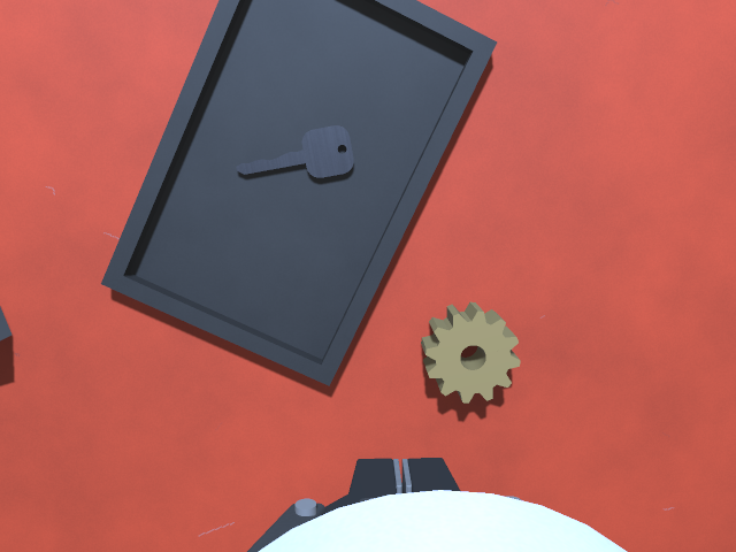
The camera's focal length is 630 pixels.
Q: quick q: the gear @ (477, 365) under 22 in from the cam?
(1) No (2) Yes
A: (2)
Q: How far back from the lens is the tray @ (290, 225)?
(1) 18.2 in (2) 29.1 in (3) 11.4 in
A: (3)
Q: What's the depth to the key @ (313, 154)?
(1) 6.7 in (2) 4.0 in (3) 11.1 in (4) 18.3 in
A: (3)
Q: how far away is the key @ (313, 154) from the gear @ (477, 365)
(1) 4.8 in (2) 3.0 in
A: (1)
